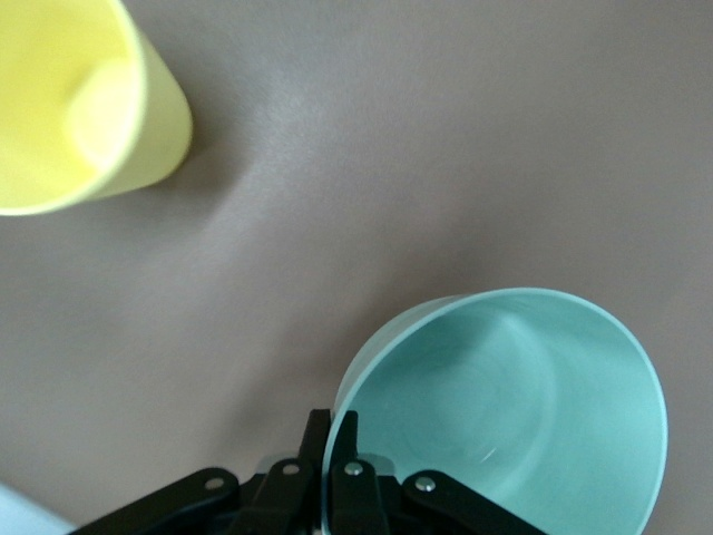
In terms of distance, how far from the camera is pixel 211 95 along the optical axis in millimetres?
195

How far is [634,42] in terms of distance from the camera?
0.210m

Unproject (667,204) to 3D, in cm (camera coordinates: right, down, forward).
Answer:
(16.2, -3.6, 22.6)

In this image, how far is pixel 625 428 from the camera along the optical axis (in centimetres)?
17.8

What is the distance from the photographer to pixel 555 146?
0.215m

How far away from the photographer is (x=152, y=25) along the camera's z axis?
0.188 m

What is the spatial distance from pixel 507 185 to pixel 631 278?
87 mm

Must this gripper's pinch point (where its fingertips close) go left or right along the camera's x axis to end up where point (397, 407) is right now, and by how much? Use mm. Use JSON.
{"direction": "right", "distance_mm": 29}

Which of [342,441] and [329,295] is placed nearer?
[342,441]

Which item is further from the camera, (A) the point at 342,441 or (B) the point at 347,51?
(B) the point at 347,51

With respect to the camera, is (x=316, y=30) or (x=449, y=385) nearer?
(x=316, y=30)

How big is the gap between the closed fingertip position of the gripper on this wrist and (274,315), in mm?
72

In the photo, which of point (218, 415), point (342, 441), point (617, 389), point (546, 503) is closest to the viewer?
point (342, 441)

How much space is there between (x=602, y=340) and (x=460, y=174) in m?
0.098

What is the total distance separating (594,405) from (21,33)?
265mm

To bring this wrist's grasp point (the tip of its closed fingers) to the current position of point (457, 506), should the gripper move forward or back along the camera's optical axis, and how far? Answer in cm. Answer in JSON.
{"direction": "back", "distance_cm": 6.4}

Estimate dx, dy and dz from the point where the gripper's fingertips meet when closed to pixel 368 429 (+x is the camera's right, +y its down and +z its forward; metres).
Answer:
(0.014, 0.014, 0.046)

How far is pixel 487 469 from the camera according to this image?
0.219 metres

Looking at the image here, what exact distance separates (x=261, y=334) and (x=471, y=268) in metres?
0.112

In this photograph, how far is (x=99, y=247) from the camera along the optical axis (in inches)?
7.93

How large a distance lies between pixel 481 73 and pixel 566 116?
0.048 metres

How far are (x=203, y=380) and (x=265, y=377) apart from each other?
0.031m

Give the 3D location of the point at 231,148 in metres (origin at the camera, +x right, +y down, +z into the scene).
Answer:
(-0.060, -0.057, 0.200)

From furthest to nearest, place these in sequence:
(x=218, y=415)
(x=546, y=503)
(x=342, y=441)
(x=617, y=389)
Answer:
(x=218, y=415) > (x=546, y=503) > (x=617, y=389) > (x=342, y=441)

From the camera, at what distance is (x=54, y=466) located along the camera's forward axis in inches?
8.54

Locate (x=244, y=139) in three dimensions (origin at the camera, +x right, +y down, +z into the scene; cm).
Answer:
(-5.4, -6.1, 20.0)

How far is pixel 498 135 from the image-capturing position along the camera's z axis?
21.1 centimetres
